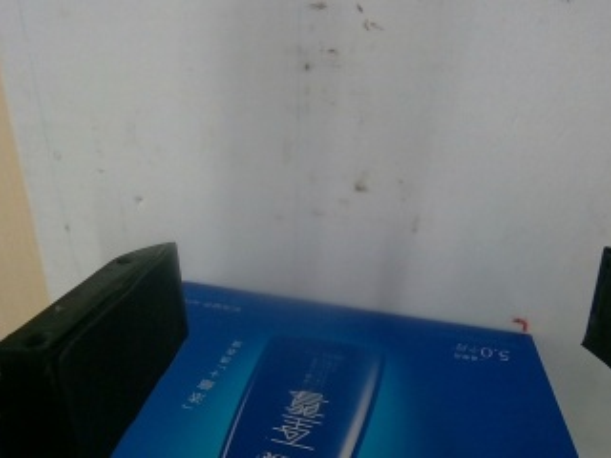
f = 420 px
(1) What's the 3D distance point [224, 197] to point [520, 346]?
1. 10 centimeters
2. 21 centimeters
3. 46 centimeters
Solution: 2
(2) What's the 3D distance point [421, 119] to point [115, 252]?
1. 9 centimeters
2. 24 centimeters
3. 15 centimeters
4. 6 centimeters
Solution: 2
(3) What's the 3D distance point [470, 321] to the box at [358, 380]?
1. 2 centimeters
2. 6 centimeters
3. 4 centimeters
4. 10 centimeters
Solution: 4
